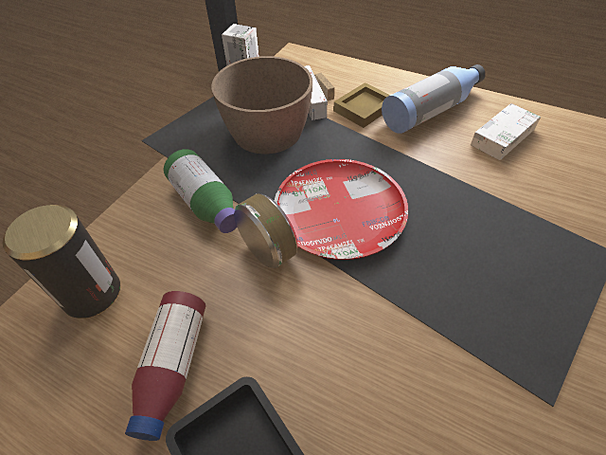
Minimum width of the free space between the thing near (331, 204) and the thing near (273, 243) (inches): 0.3 inches
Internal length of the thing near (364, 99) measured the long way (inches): 2.4 inches
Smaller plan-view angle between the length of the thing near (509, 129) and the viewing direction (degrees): 48 deg
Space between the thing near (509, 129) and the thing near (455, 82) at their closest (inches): 2.3 inches
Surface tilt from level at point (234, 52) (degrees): 90 deg
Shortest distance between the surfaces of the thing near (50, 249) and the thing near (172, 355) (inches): 2.5 inches
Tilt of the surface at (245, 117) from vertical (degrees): 4 deg
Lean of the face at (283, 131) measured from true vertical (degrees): 12 deg
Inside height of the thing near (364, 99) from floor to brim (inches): 0.4 inches
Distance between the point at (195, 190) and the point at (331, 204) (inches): 7.0 inches
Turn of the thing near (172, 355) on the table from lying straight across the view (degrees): 85 deg
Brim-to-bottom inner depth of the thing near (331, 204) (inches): 0.5 inches
